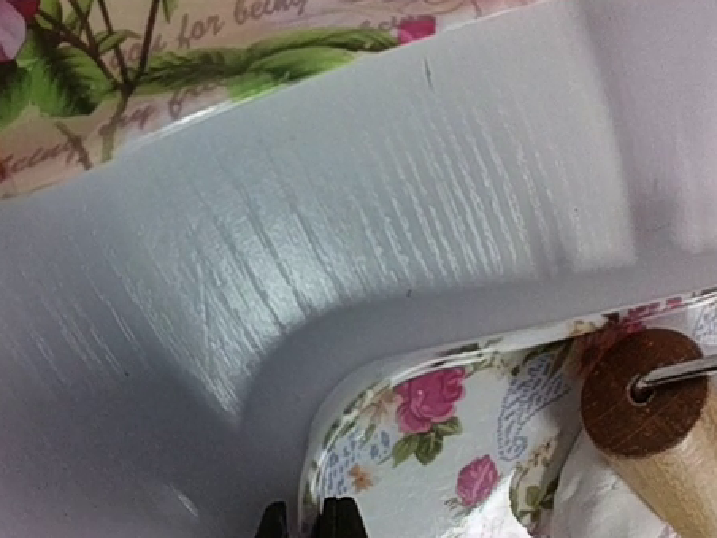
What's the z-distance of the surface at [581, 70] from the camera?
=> Roughly 4.3 inches.
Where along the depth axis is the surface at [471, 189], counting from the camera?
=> Roughly 4.0 inches.
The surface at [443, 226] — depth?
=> Roughly 4.0 inches.
